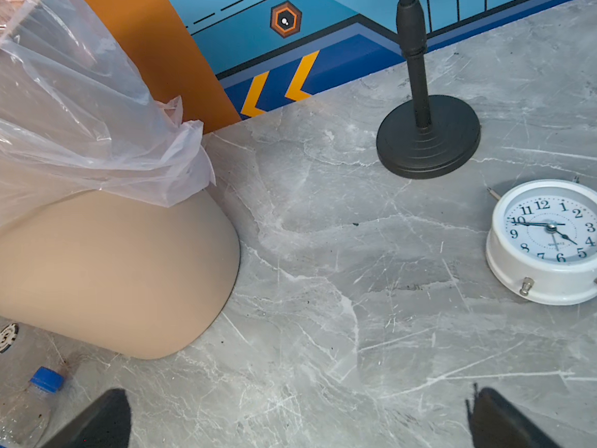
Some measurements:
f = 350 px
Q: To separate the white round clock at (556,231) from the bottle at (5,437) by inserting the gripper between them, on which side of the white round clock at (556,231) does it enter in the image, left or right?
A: left
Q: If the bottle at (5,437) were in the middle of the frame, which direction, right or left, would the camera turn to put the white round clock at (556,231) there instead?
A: right
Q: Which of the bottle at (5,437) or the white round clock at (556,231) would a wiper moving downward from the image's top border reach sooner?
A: the white round clock
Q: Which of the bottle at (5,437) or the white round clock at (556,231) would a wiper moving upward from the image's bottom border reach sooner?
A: the bottle
